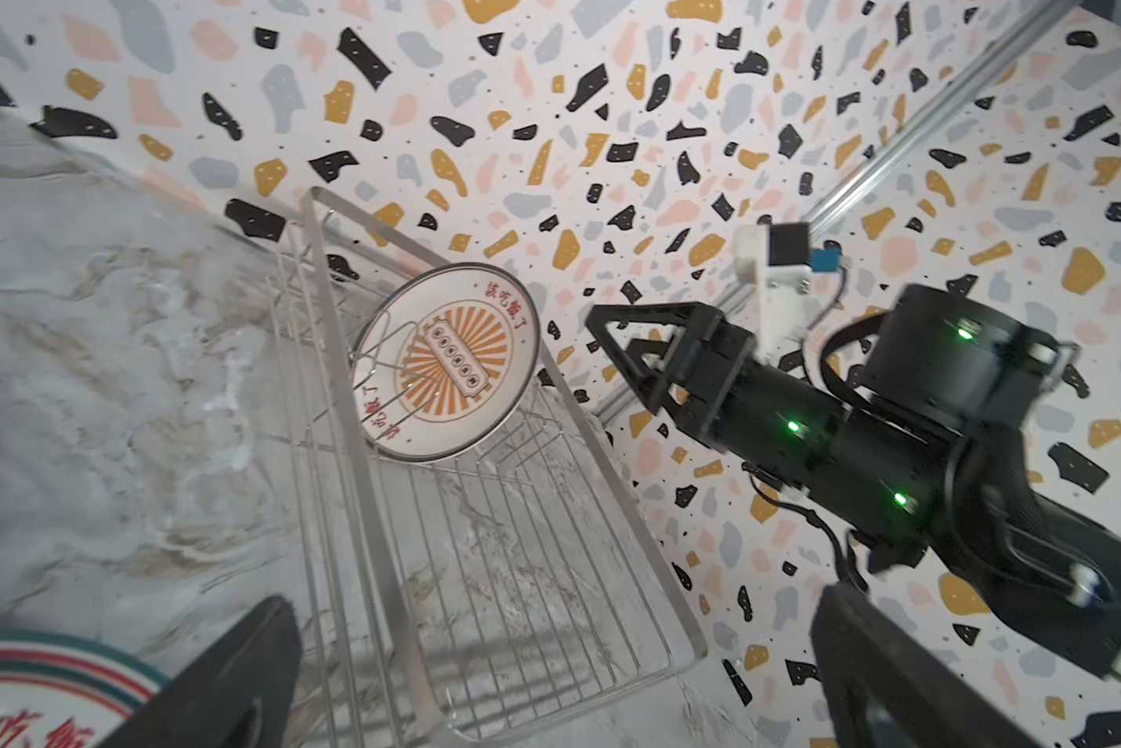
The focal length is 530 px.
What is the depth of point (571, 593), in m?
0.527
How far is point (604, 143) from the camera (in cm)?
64.7
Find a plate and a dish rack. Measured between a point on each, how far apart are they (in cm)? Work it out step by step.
Plate: at (446, 347), depth ≈ 43.9 cm
Dish rack: at (498, 605), depth ≈ 43.0 cm
Offset across the image ≈ 20.1 cm
Depth offset = 43.9 - 43.0 = 0.9 cm
Total distance = √(offset across the image² + depth offset²) = √(20.1² + 0.9²) = 20.1 cm
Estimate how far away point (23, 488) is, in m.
0.251
